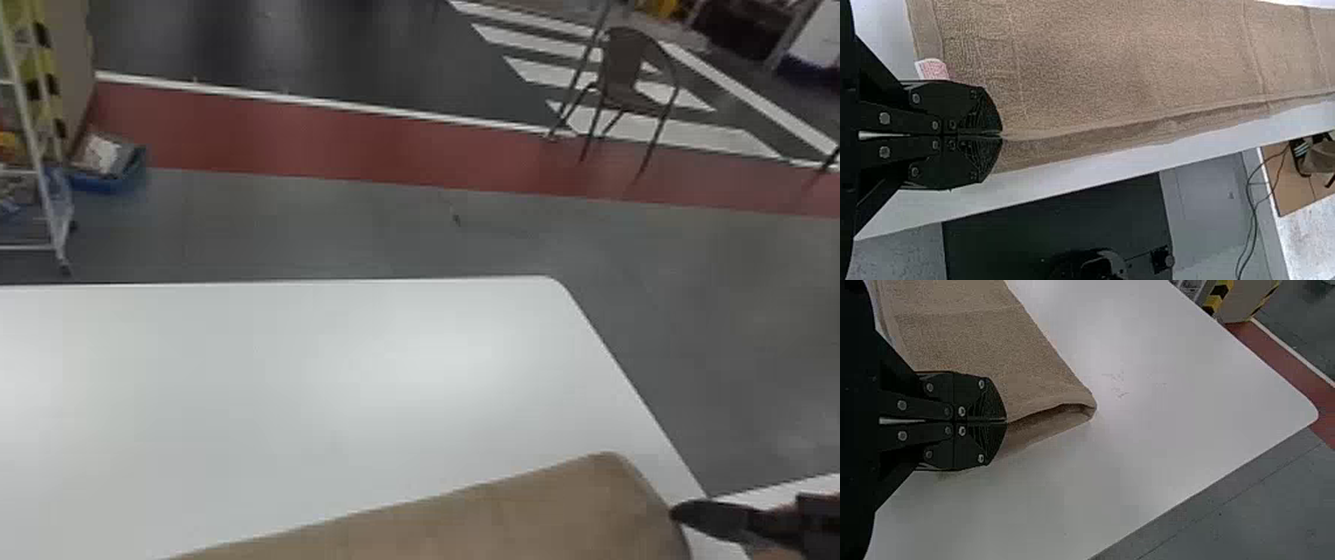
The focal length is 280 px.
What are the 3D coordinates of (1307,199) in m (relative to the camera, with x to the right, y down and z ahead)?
(1.289, 0.349, 1.603)

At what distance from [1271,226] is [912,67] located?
1.761m

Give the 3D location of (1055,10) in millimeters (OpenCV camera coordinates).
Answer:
(-30, -123, 268)

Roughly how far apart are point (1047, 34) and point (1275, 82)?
1.151 ft

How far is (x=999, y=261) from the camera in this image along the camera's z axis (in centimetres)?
62.9

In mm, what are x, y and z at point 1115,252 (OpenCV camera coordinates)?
(75, 296, 752)

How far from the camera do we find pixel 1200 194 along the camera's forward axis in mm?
1407

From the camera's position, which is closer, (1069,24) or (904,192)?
(904,192)

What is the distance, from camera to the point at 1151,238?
809mm

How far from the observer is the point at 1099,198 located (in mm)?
762

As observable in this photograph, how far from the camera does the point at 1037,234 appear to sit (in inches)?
26.57

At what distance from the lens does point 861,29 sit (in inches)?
7.97

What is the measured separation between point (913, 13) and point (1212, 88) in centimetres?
31.7

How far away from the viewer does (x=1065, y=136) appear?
0.251m

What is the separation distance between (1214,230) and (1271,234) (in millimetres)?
369

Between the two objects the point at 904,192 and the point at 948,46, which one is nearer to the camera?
the point at 904,192

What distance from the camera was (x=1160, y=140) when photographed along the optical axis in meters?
0.303

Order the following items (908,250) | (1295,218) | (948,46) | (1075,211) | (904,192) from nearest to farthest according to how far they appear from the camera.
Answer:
(904,192) → (948,46) → (1075,211) → (908,250) → (1295,218)

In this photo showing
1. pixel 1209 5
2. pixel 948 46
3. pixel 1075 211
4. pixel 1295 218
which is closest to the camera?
pixel 948 46

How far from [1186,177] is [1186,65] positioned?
1151 mm

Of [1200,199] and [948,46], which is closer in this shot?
[948,46]

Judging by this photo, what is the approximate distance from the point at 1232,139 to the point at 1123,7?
0.210 metres

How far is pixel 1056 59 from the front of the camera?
10.20 inches
